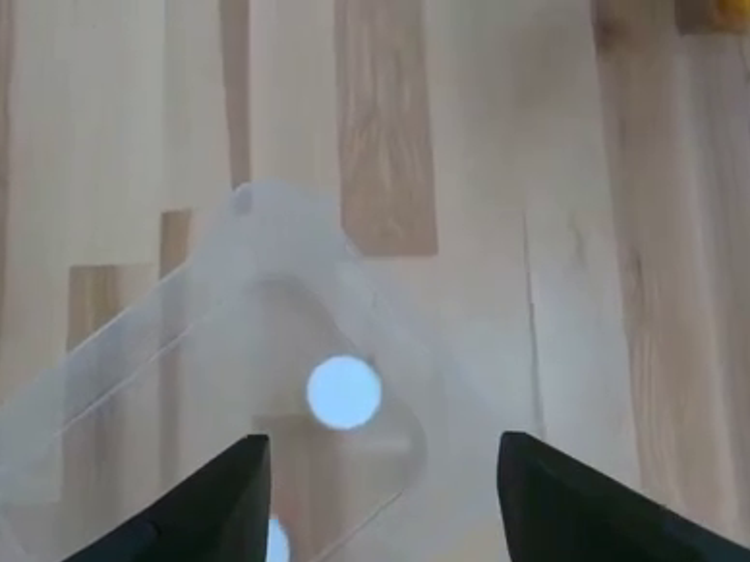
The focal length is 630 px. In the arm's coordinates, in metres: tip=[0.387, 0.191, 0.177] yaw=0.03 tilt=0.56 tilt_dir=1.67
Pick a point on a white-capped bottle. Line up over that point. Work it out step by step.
White-capped bottle: pixel (345, 393)
Spot straight below the gripper: (361, 466)
Error right in the image ≈ -0.007 m
Error up in the image ≈ 0.025 m
Image right, in the arm's axes = (cos(yaw), sin(yaw)) = (cos(0.03), sin(0.03)) = (1.000, 0.030)
Image up, in the arm's axes = (-sin(yaw), cos(yaw)) = (-0.030, 1.000)
Move = error right × image right + error up × image up = -0.007 × (1.000, 0.030) + 0.025 × (-0.030, 1.000) = (-0.008, 0.025) m
Target = tip + move = (0.387, 0.191) + (-0.008, 0.025) = (0.379, 0.216) m
Distance to move = √((-0.008)² + 0.025²) = 0.026 m
Lined up before the move (within 0.02 m)? 0.026 ≥ 0.02, so no
